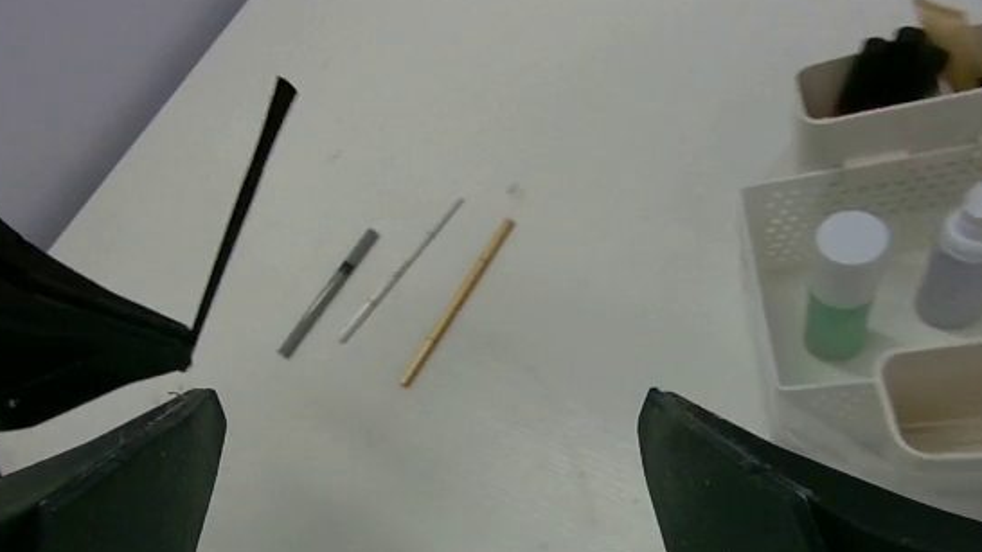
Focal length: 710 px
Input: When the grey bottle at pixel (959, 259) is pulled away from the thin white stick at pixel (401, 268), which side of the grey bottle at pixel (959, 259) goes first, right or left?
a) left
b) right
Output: b)
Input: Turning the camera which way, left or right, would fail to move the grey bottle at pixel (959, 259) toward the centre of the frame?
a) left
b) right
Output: a)
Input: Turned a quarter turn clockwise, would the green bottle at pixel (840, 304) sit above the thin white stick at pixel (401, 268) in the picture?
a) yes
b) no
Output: b)
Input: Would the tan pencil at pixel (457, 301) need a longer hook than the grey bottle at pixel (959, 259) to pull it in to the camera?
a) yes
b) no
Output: a)
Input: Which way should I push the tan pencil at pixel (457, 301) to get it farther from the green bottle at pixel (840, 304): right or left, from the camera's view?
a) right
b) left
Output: b)
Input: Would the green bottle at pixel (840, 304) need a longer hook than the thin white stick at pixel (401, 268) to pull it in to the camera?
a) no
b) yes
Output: a)
